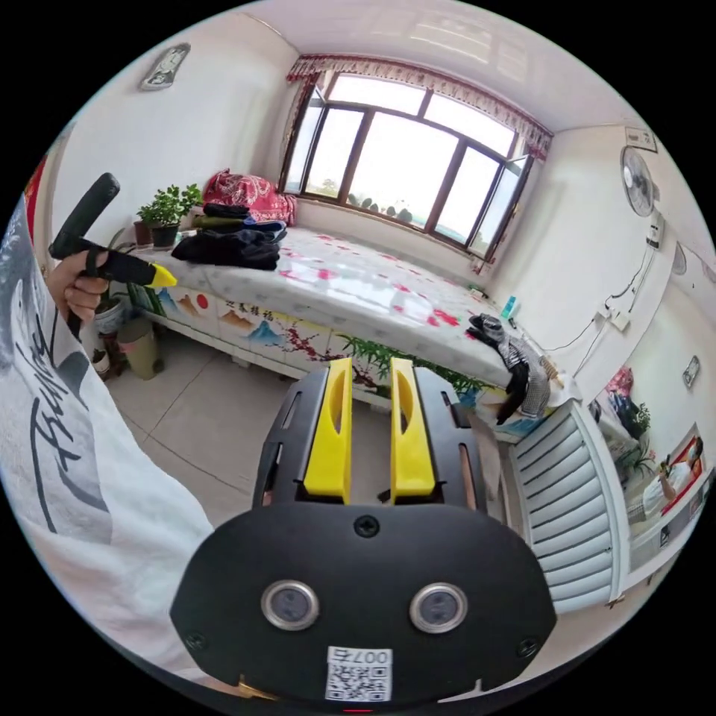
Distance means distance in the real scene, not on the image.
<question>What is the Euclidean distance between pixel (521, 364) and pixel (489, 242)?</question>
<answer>That's roughly 1937 millimeters.</answer>
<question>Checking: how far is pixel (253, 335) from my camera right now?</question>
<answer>Its depth is about 833 millimeters.</answer>
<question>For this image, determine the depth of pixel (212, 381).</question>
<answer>1005 millimeters from the camera.</answer>
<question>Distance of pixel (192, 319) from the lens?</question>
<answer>Somewhere near 826 millimeters.</answer>
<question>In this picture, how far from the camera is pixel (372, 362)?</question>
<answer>Around 829 millimeters.</answer>
